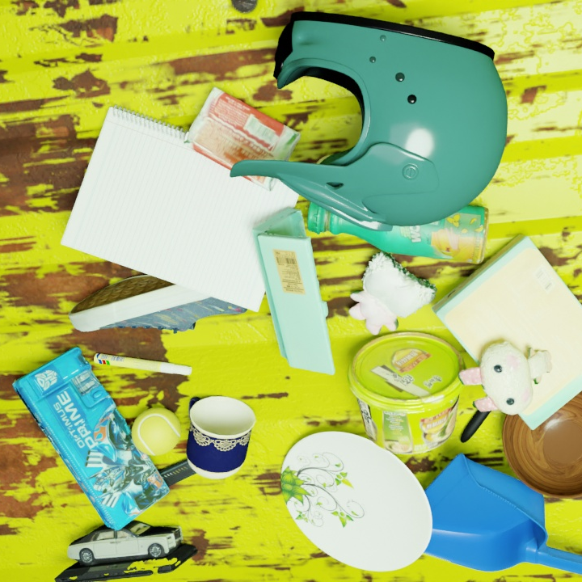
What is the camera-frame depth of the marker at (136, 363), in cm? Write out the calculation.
Edges: (93, 358), (192, 371)
Physical size parallel to the image plane ≈ 13.6 cm
Size in the image = √((192 - 93)² + (371 - 358)²) = 100 px
Focal length ≈ 740 px
Depth = focal length · physical size / size in the image = 740 · 13.6 / 100 = 100.6 cm
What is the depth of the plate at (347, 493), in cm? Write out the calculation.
Edges: (285, 505), (430, 505)
Physical size parallel to the image plane ≈ 20.2 cm
Size in the image = 430 - 285 = 145 px
Depth = focal length · physical size / size in the image = 740 · 20.2 / 145 = 103.1 cm
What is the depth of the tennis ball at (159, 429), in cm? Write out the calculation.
Edges: (130, 430), (181, 430)
Physical size parallel to the image plane ≈ 7.0 cm
Size in the image = 181 - 130 = 51 px
Depth = focal length · physical size / size in the image = 740 · 7.0 / 51 = 101.6 cm
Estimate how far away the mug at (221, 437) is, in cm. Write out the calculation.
Edges: (221, 396), (221, 478)
Physical size parallel to the image plane ≈ 11.3 cm
Size in the image = 478 - 396 = 82 px
Depth = focal length · physical size / size in the image = 740 · 11.3 / 82 = 102.0 cm
